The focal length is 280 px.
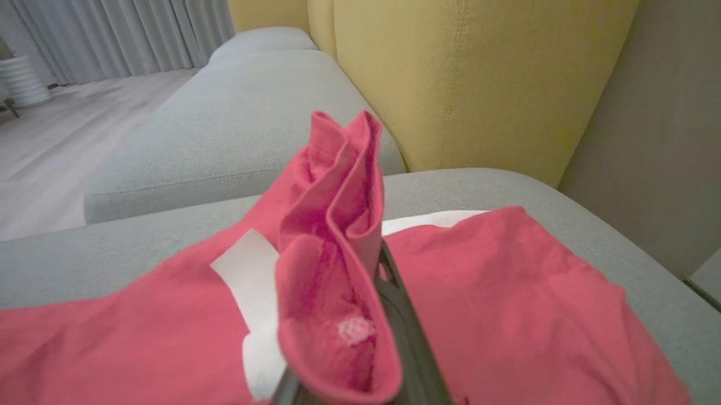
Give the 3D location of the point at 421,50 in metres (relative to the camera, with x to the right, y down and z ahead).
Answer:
(0.094, -0.271, 0.427)

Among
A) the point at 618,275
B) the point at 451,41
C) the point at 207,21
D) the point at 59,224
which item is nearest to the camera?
the point at 618,275

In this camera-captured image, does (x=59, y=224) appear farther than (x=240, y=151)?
Yes

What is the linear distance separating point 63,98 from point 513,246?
3.57m

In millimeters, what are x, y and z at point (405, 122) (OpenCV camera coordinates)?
(84, -193, 518)

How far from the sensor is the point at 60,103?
6.976 ft

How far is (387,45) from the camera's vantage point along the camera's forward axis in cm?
55.8

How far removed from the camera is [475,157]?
46.3 centimetres

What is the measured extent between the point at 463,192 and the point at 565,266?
0.15 meters

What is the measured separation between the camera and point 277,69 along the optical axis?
86.9 centimetres

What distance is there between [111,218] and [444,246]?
0.50m

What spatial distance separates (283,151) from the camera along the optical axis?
1.516ft

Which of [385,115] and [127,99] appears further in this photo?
[127,99]

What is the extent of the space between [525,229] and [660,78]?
42.8 cm

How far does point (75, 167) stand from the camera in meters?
1.23

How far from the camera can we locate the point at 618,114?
44.4 centimetres

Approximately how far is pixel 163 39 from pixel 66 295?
3.54 m

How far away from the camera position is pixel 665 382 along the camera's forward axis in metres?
0.13

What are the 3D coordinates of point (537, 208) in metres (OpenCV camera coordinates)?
(0.189, -0.017, 0.296)

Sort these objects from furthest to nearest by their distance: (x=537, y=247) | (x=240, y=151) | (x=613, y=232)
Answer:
(x=240, y=151), (x=613, y=232), (x=537, y=247)

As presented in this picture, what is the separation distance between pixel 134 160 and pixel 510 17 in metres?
0.59

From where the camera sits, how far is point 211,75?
33.95 inches

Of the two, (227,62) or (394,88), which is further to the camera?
(227,62)
